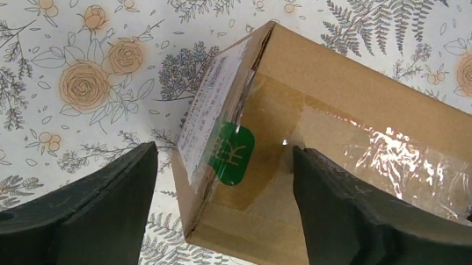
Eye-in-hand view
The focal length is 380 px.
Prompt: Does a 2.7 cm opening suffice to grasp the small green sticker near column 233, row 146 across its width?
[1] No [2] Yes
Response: 2

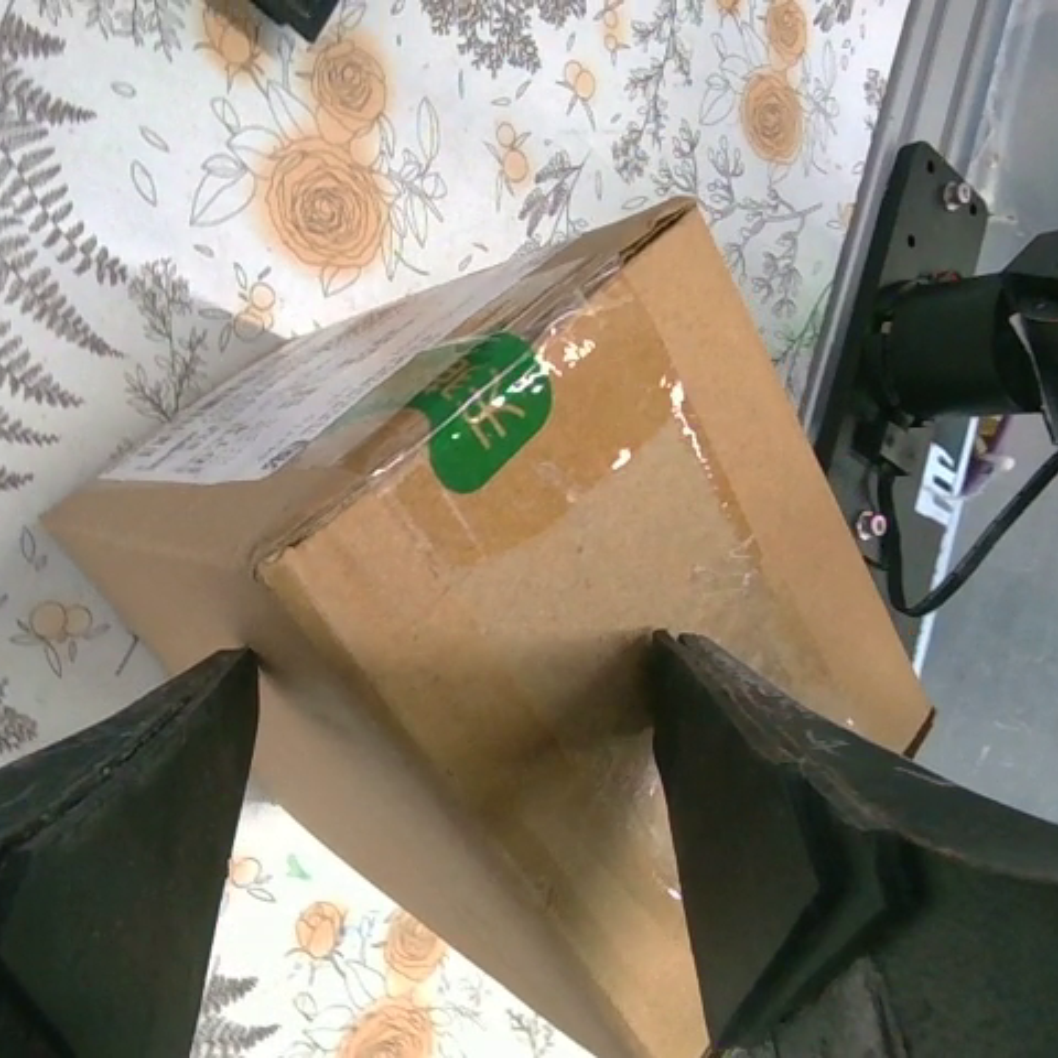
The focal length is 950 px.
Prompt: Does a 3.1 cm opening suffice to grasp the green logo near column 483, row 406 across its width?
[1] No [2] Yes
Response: 2

